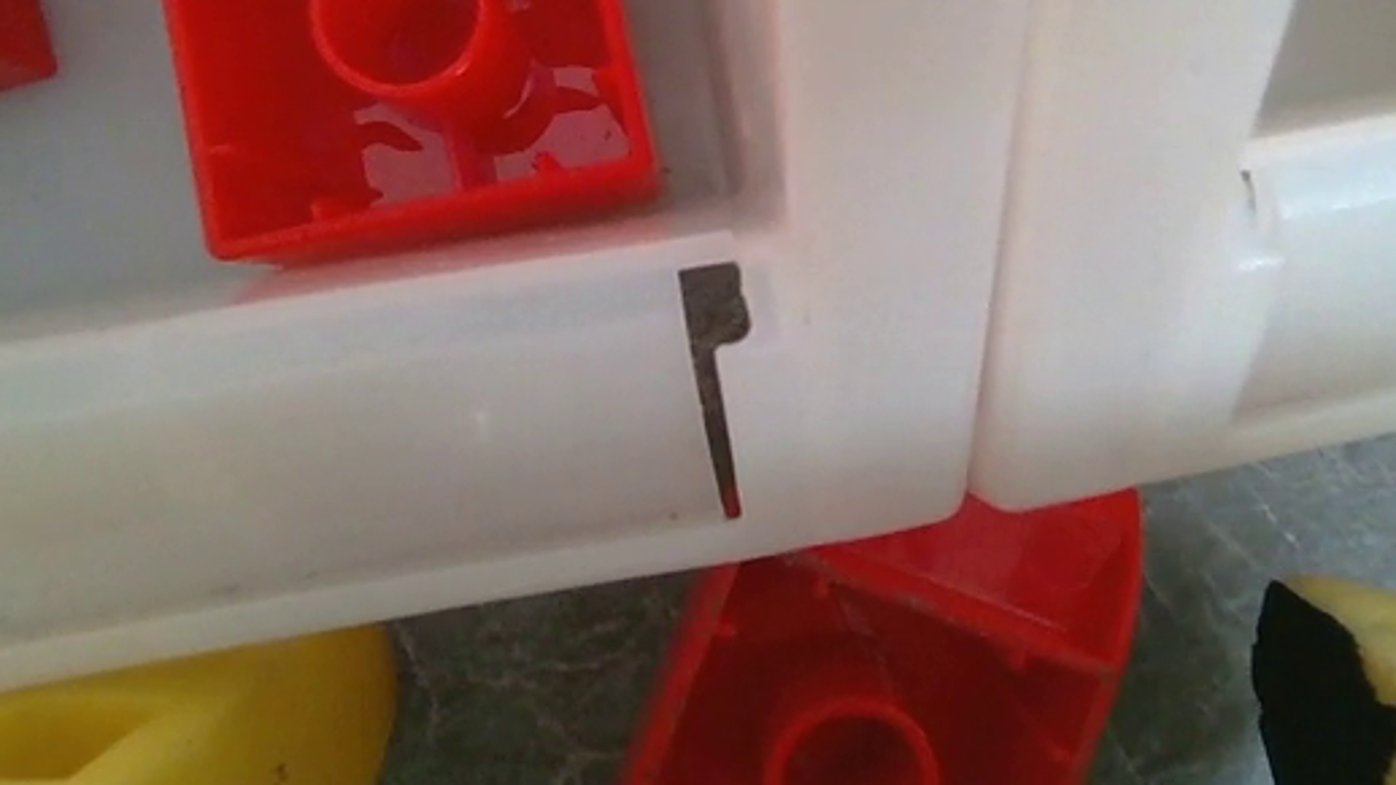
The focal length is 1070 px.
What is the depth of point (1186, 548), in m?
0.105
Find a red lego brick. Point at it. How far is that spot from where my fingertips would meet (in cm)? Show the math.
Where the fingertips would meet: at (818, 638), depth ≈ 9.4 cm
Red lego brick: at (881, 713), depth ≈ 8.0 cm
Ahead = object depth - fingertip depth = 8.0 - 9.4 = -1.4 cm
Right of the fingertips ≈ 0.5 cm
Down from the fingertips ≈ 0.0 cm
Straight-line distance = √(ahead² + right² + down²) = √((-1.4)² + 0.5² + 0.0²) = 1.5 cm
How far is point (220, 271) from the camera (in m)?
0.097
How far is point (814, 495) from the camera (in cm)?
6.5
